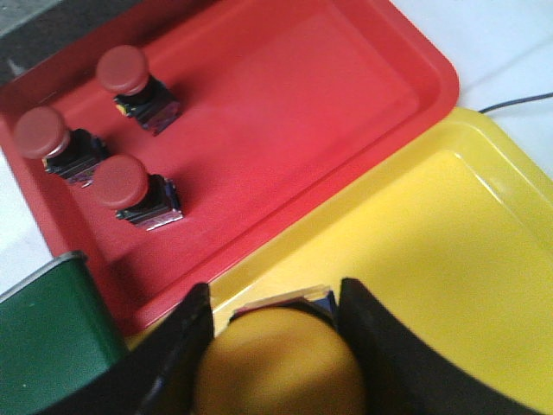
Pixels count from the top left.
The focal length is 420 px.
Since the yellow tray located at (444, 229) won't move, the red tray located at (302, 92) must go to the right in the image to meet it.
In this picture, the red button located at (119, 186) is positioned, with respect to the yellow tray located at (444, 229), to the left.
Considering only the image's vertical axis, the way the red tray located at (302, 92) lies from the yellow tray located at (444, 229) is up.
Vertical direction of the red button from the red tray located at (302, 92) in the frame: down
